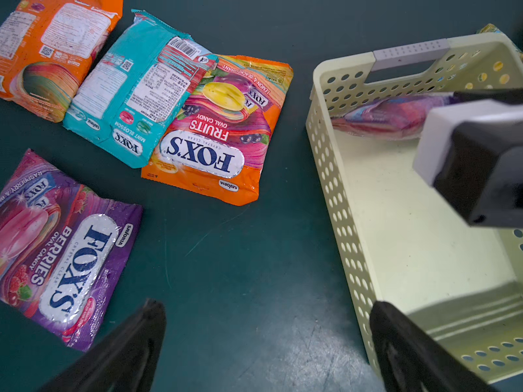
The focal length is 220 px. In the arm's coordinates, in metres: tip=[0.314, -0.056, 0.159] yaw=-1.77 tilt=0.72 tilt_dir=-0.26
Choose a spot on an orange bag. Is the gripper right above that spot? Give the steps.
Orange bag: at (42, 51)
Where the gripper would land: (260, 274)
Gap right in the image: about -0.264 m
Gap up in the image: about 0.242 m
Image right, in the arm's axes = (cos(yaw), sin(yaw)) = (cos(-1.77), sin(-1.77)) = (-0.198, -0.980)
Image up, in the arm's axes = (-sin(yaw), cos(yaw)) = (0.980, -0.198)
Move = gap right * image right + gap up * image up = -0.264 * (-0.198, -0.980) + 0.242 * (0.980, -0.198) = (0.289, 0.211) m
Goal = tip + move = (0.314, -0.056) + (0.289, 0.211) = (0.603, 0.155) m
Length of the move = sqrt(0.289^2 + 0.211^2) = 0.358 m
Lined up (within 0.02 m)? 0.358 >= 0.02, so no
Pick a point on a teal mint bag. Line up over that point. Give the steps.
Teal mint bag: at (134, 91)
Where the gripper would land: (260, 274)
Gap right in the image: about -0.145 m
Gap up in the image: about 0.188 m
Image right, in the arm's axes = (cos(yaw), sin(yaw)) = (cos(-1.77), sin(-1.77)) = (-0.198, -0.980)
Image up, in the arm's axes = (-sin(yaw), cos(yaw)) = (0.980, -0.198)
Move = gap right * image right + gap up * image up = -0.145 * (-0.198, -0.980) + 0.188 * (0.980, -0.198) = (0.213, 0.105) m
Goal = tip + move = (0.314, -0.056) + (0.213, 0.105) = (0.527, 0.049) m
Length of the move = sqrt(0.213^2 + 0.105^2) = 0.237 m
Lined up to begin with (within 0.02 m)? 0.237 >= 0.02, so no
